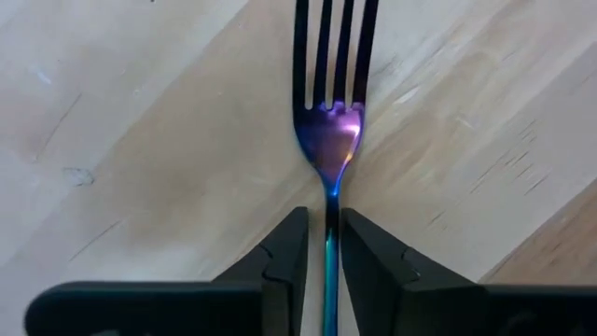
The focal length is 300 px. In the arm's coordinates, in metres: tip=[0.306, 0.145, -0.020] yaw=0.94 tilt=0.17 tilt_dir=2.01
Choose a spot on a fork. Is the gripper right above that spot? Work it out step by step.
Fork: at (330, 140)
Going straight down, the gripper lands at: (328, 223)
Error right in the image ≈ -0.001 m
Error up in the image ≈ 0.030 m
Image right, in the arm's axes = (cos(yaw), sin(yaw)) = (cos(0.94), sin(0.94)) = (0.590, 0.808)
Image up, in the arm's axes = (-sin(yaw), cos(yaw)) = (-0.808, 0.590)
Move = error right · image right + error up · image up = -0.001 · (0.590, 0.808) + 0.030 · (-0.808, 0.590) = (-0.025, 0.017) m
Target = tip + move = (0.306, 0.145) + (-0.025, 0.017) = (0.281, 0.162) m
Distance to move = √((-0.025)² + 0.017²) = 0.030 m
Lined up (within 0.02 m)? 0.030 ≥ 0.02, so no
